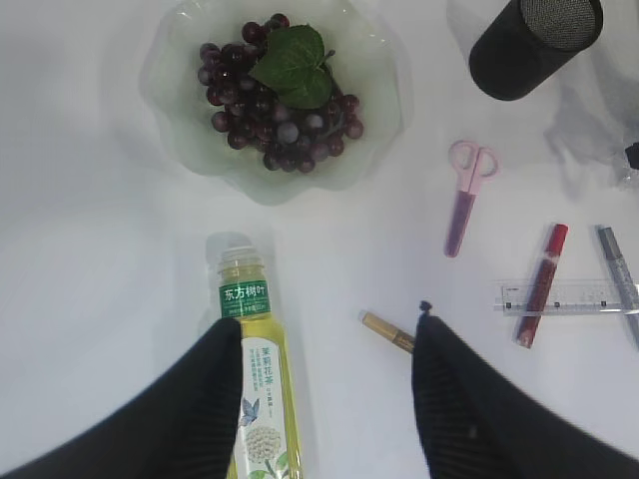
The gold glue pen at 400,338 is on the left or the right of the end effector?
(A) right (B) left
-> (A) right
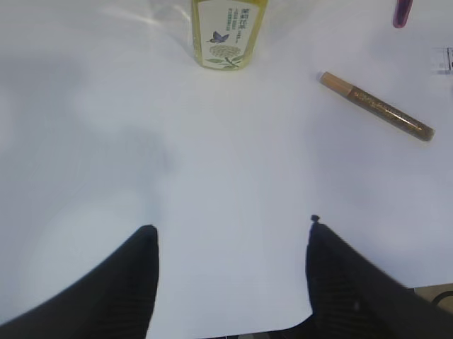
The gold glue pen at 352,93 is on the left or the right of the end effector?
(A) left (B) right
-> (B) right
